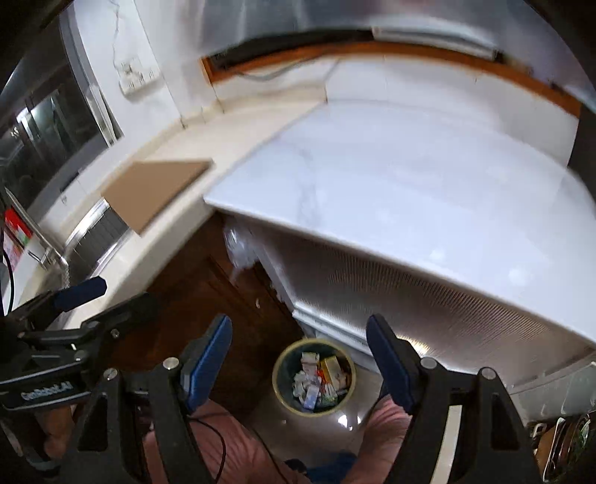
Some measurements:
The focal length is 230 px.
Let me know the depth of the trash bin at (314, 376).
=> 26.6 inches
Let me know the depth of the point at (201, 238).
=> 13.1 inches
Let me know the depth of the ribbed translucent panel at (428, 309).
=> 9.3 inches
Let me know the depth of the dark wooden cabinet door at (209, 294).
=> 15.5 inches
Let me know the depth of the point at (129, 249).
=> 10.0 inches
